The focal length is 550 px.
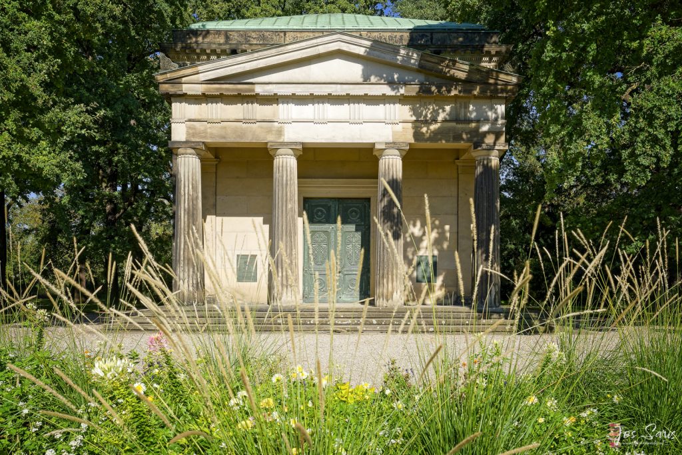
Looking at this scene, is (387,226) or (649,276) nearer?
(649,276)

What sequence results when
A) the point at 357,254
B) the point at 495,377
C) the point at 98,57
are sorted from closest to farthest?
the point at 495,377, the point at 357,254, the point at 98,57

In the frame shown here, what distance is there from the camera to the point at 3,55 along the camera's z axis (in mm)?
11875

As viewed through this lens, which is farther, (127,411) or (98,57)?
(98,57)

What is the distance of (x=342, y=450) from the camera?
298 centimetres

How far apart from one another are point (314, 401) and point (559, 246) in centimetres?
2366

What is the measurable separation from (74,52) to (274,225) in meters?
6.79

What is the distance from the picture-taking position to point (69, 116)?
16.9 metres

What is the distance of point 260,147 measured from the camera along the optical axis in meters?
16.8

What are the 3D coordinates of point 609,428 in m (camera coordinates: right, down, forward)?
(2.05, 1.53, 4.23)

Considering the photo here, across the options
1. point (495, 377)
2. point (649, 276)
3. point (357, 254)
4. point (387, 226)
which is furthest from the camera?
point (357, 254)

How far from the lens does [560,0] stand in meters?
12.6

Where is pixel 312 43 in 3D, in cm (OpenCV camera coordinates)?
(-75, -486, 1466)

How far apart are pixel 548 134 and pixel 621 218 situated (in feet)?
18.0

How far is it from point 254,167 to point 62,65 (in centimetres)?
588

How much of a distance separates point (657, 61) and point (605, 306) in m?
5.30

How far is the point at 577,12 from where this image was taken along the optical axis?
41.0ft

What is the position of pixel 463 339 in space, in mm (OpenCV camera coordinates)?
(1842, 1687, 8352)

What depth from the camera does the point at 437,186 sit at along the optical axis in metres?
17.3

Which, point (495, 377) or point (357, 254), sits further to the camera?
point (357, 254)

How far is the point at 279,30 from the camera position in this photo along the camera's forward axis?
60.1 feet

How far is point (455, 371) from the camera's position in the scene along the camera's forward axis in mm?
3598

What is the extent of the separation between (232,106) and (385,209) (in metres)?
4.95
